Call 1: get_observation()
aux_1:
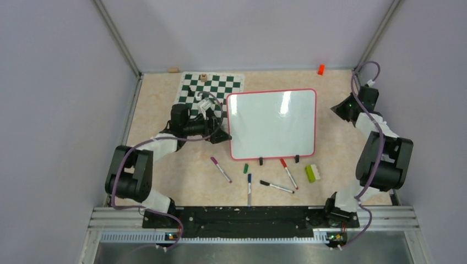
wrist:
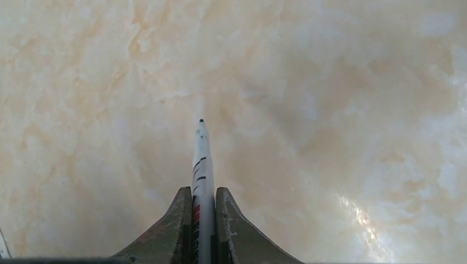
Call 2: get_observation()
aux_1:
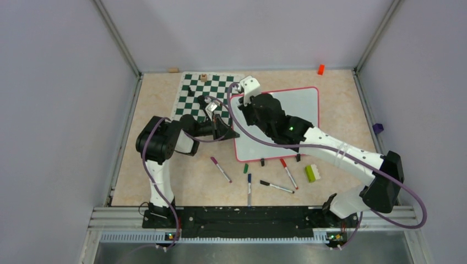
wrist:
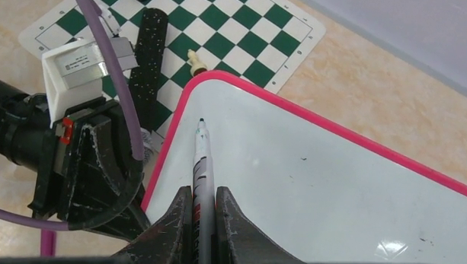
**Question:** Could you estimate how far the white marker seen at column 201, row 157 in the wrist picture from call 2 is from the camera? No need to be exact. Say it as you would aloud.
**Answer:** Sixteen centimetres.

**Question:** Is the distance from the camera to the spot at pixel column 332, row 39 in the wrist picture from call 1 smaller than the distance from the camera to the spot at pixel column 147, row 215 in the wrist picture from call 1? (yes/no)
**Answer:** Yes.

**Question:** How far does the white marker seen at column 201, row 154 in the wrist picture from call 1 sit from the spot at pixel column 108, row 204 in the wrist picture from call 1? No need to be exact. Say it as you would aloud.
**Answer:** Nineteen centimetres.

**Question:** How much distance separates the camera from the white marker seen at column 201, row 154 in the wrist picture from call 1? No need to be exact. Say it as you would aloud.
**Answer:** Sixteen centimetres.

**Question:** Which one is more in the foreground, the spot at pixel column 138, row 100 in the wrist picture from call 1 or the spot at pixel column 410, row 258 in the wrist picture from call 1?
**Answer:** The spot at pixel column 410, row 258 in the wrist picture from call 1.

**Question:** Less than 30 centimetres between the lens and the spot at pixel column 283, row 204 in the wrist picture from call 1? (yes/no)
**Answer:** Yes.

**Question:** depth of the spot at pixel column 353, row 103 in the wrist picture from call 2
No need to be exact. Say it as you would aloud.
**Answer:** Fifty centimetres.

